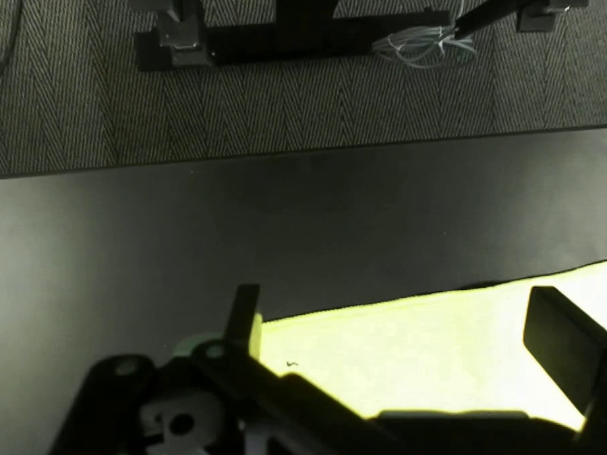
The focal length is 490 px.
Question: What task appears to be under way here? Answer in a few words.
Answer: Possibly handling a yellow cloth

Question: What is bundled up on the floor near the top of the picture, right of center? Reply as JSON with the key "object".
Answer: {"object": "coiled cable"}

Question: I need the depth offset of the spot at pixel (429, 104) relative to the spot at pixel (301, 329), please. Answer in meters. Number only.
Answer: 0.746

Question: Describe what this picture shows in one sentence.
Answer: A black gripper hangs over a dark tabletop with a yellow cloth-like sheet on it, with a patterned carpet and a bundle of cable beyond the table's edge.

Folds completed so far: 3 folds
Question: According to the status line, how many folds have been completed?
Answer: 3 folds have been completed so far.

